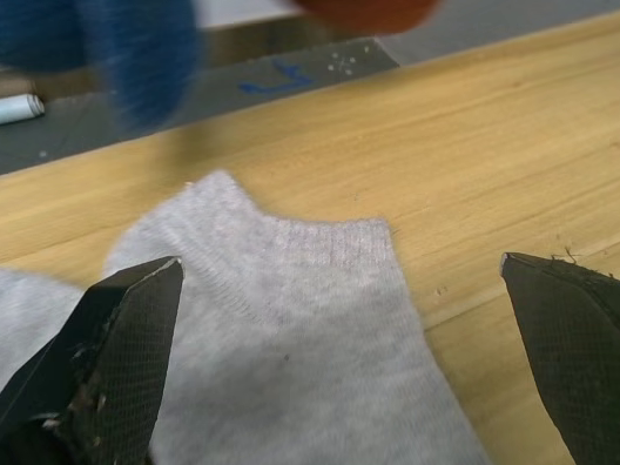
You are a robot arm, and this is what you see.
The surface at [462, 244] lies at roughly 16.6 centimeters from the camera.
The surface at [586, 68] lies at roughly 22.8 centimeters from the camera.
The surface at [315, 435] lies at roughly 12.0 centimeters from the camera.
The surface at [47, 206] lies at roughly 15.6 centimeters from the camera.
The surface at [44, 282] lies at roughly 13.1 centimeters from the camera.
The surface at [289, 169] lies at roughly 17.7 centimeters from the camera.
